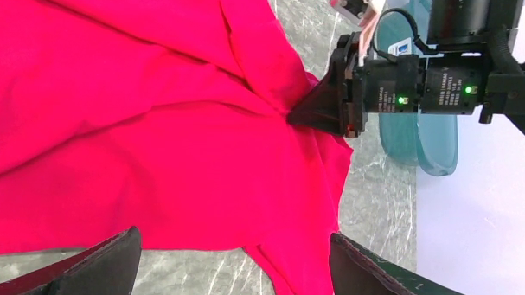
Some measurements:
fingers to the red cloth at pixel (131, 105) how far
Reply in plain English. The red cloth at pixel (131, 105) sits 0.197m from the gripper's fingertips.
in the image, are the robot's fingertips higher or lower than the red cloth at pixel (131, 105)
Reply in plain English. In the image, the robot's fingertips appear lower than the red cloth at pixel (131, 105).
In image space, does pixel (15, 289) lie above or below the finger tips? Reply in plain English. In the image, pixel (15, 289) is below the finger tips.
